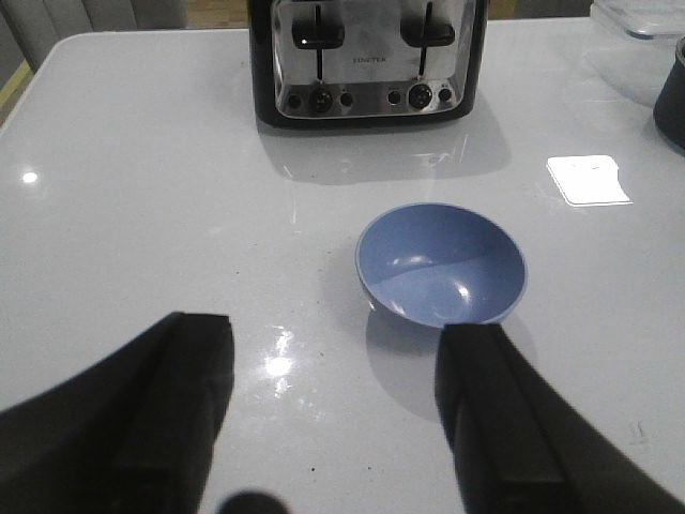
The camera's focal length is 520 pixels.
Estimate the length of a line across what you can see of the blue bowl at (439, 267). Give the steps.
Real span ≈ 13.2 cm
Edges: (356, 266), (524, 266)
Span in pixels = 524 − 356 = 168 px
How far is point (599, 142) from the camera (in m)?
0.63
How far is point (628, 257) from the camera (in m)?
0.50
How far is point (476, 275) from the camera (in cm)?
46.0
